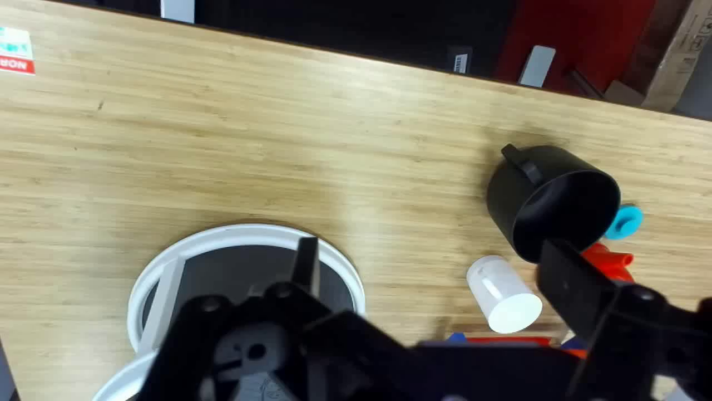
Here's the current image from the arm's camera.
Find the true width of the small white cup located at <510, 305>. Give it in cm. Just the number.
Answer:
6.7
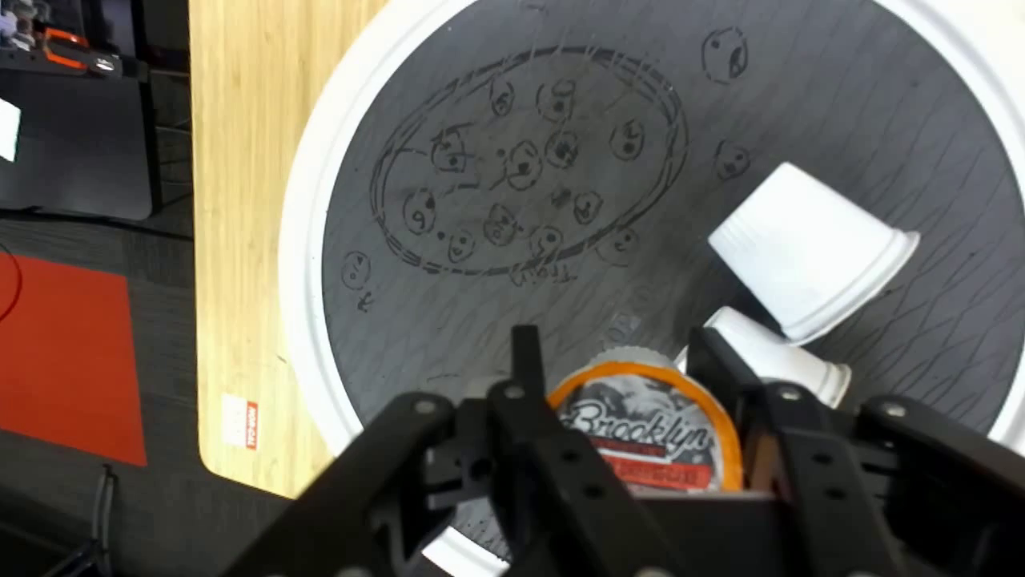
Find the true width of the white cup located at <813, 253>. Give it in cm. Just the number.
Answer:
4.6
